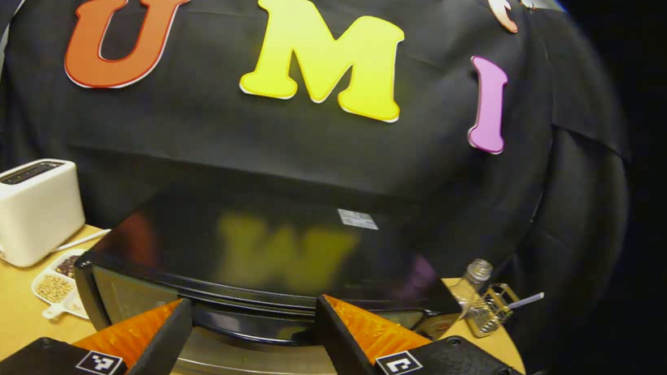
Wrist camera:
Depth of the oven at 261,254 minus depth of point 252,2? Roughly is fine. Around -185mm
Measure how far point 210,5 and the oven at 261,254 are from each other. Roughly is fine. Around 530mm
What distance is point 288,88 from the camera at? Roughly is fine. Around 439mm
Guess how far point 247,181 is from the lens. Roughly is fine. Around 464mm
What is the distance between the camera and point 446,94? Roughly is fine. Around 532mm
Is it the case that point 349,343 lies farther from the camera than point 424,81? No
